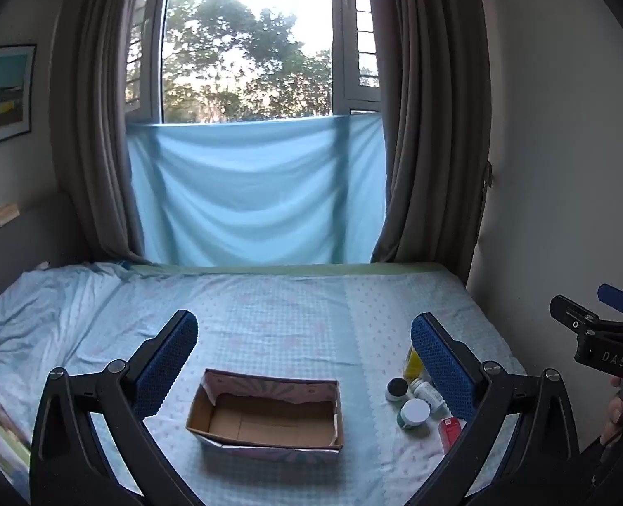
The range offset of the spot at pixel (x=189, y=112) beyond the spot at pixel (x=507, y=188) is 7.8 inches.
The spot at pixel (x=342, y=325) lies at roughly 30.8 inches from the camera.
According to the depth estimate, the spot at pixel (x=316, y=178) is 43.8 inches from the camera.
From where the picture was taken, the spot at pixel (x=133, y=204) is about 40.5 inches away.
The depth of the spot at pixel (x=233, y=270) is 40.7 inches.
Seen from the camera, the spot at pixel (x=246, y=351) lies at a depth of 27.0 inches.
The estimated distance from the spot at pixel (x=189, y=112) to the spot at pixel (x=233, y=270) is 30.7 inches.
